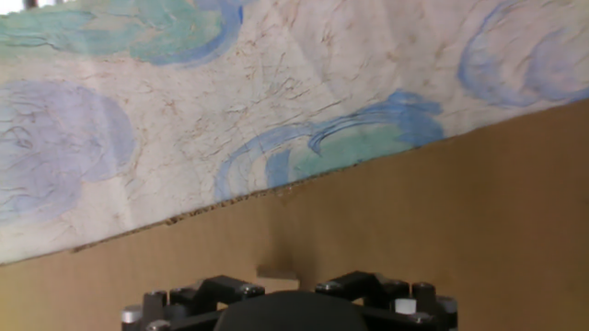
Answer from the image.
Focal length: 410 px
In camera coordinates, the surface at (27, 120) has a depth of 0.300 meters.
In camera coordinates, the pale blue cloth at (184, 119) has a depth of 0.314 meters.
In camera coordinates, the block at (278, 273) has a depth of 0.312 meters.
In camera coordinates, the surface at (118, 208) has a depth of 0.308 meters.
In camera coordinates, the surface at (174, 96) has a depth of 0.314 meters.
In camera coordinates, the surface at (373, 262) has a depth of 0.323 meters.
